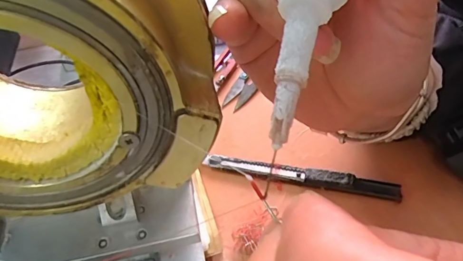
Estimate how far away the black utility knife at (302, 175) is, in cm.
25.5
